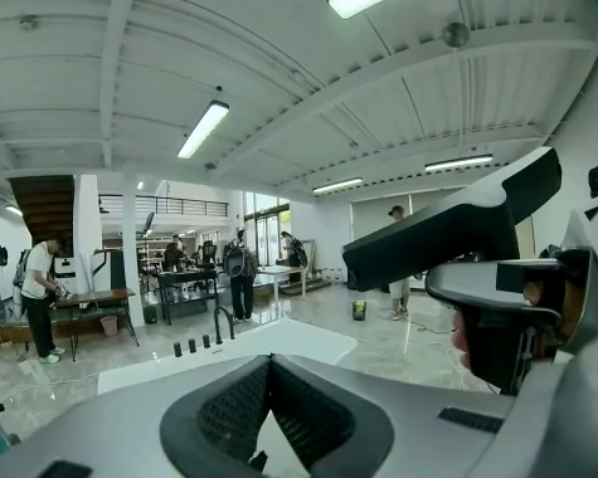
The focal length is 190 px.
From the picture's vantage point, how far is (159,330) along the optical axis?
7.452ft

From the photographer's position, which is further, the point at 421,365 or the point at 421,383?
the point at 421,365

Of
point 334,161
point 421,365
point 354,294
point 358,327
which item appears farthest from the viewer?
point 354,294

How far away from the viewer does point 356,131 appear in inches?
107.55

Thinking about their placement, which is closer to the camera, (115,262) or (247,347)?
(247,347)

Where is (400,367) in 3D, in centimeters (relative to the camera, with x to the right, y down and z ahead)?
(109.6, 127.8, 162.0)

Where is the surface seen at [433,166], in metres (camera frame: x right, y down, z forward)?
(2.396, -1.309, 3.055)

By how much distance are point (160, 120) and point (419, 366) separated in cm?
409.7

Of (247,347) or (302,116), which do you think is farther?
(302,116)

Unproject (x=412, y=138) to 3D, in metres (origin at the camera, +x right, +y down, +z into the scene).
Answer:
(1.906, -1.678, 2.882)

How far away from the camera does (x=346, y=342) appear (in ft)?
3.923

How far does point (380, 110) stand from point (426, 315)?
3319mm

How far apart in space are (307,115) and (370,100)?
0.791 m

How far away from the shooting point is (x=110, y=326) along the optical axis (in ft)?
5.996

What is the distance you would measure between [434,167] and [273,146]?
111.34 inches

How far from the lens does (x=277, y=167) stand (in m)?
3.959

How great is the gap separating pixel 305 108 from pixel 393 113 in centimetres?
121.3

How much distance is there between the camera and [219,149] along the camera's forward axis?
9.445ft

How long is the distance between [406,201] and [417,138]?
251.9cm

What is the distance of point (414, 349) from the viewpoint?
196.3 cm

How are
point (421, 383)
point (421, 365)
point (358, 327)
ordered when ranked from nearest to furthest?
point (421, 383), point (421, 365), point (358, 327)

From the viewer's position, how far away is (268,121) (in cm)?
236.9

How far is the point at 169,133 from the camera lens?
2.149 metres
